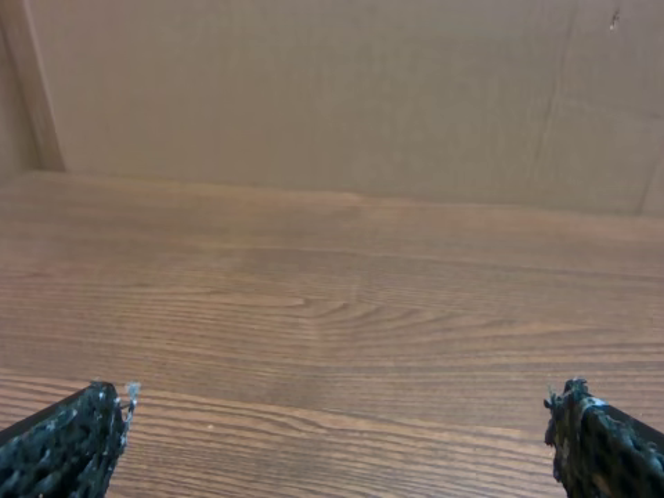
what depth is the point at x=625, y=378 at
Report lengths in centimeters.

The point at x=625, y=378 sits about 32.7 cm away.

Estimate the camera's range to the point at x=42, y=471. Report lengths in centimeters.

About 7.4 cm from the camera.

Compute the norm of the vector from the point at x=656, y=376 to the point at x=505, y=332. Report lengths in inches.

Just about 4.4 in.

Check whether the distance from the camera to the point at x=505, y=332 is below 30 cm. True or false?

false

